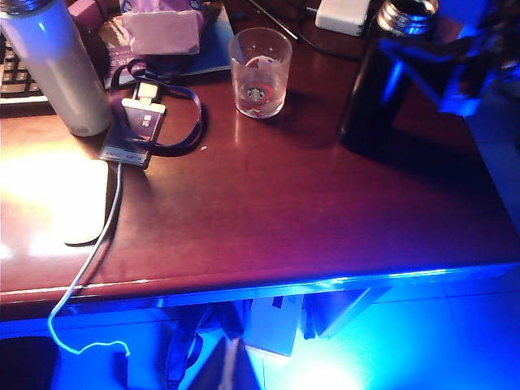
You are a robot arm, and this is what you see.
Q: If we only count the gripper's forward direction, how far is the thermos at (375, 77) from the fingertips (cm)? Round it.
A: 35 cm
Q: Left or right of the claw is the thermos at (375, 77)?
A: right
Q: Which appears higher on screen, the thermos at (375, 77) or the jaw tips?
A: the thermos at (375, 77)
